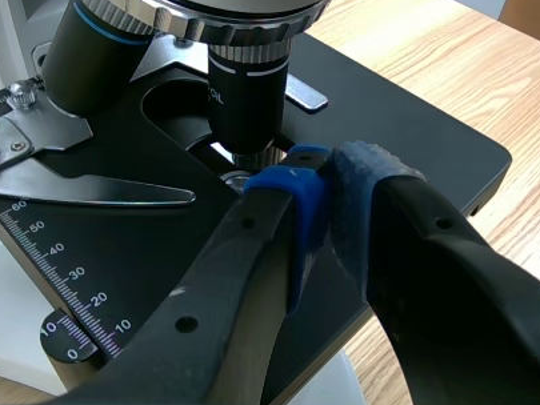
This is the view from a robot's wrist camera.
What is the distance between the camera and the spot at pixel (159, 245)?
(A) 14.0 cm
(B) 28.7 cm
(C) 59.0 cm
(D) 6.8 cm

(A) 14.0 cm

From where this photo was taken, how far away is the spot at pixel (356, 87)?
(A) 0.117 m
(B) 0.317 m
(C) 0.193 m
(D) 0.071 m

(C) 0.193 m

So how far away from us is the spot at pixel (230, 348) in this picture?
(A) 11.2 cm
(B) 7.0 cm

(B) 7.0 cm

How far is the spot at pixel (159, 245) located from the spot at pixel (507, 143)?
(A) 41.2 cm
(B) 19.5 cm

(A) 41.2 cm

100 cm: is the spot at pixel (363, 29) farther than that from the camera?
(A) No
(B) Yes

(A) No

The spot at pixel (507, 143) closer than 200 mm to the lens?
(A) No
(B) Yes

(A) No

